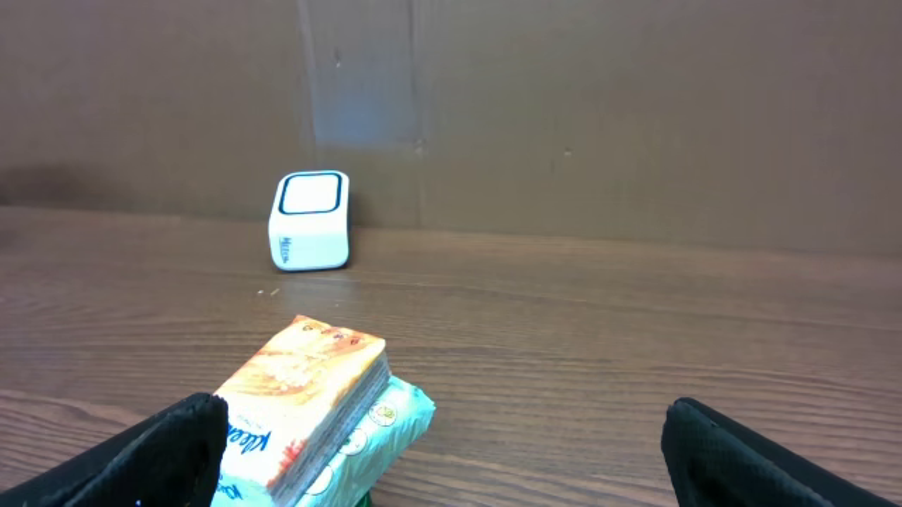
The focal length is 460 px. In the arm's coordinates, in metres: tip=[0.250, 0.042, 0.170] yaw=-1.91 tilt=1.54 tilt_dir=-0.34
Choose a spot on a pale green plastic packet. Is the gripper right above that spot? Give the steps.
Pale green plastic packet: pixel (392, 424)
Spot straight below the gripper: below the picture
Offset right in the picture ≈ -0.024 m
Offset up in the picture ≈ 0.072 m
Picture right, in the arm's axes = (cos(yaw), sin(yaw)) = (cos(-1.91), sin(-1.91)) = (-0.333, -0.943)
Picture up, in the arm's axes = (-sin(yaw), cos(yaw)) = (0.943, -0.333)
Move = offset right × picture right + offset up × picture up = -0.024 × (-0.333, -0.943) + 0.072 × (0.943, -0.333) = (0.076, -0.001) m
Target = tip + move = (0.250, 0.042) + (0.076, -0.001) = (0.326, 0.041) m
Distance to move = √(0.076² + (-0.001)²) = 0.076 m
Lined up (within 0.02 m)? 0.076 ≥ 0.02, so no
